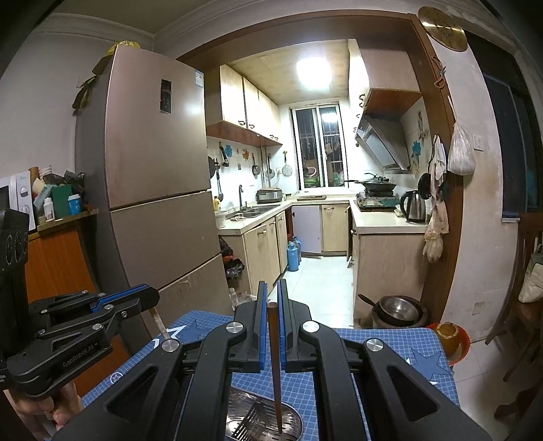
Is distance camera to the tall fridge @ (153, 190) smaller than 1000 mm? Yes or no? Yes
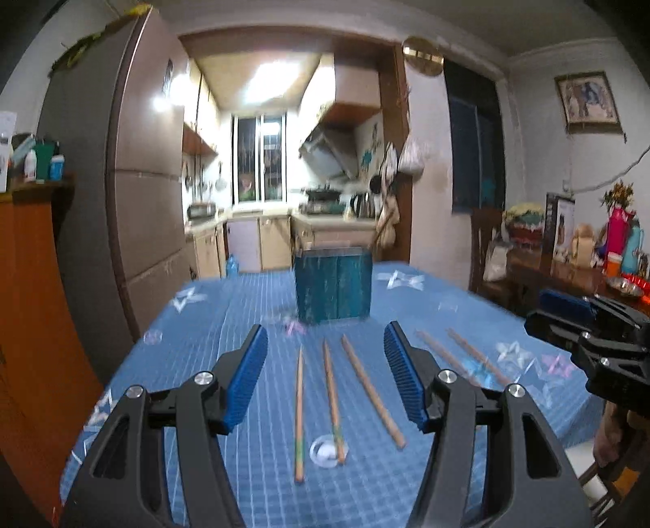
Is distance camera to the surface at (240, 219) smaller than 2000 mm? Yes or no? No
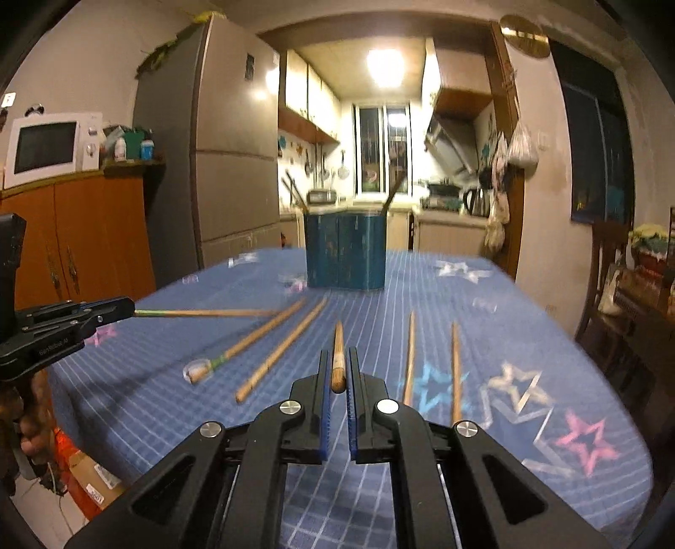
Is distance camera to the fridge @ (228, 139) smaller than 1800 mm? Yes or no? Yes
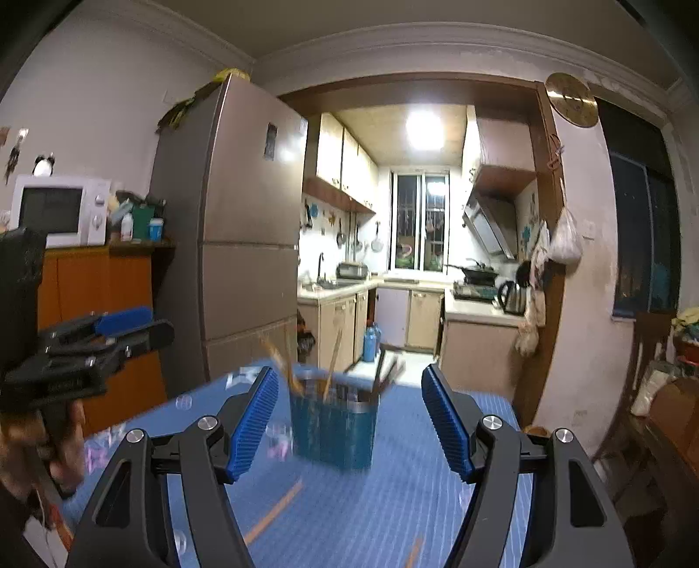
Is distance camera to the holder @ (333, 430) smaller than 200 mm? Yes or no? No
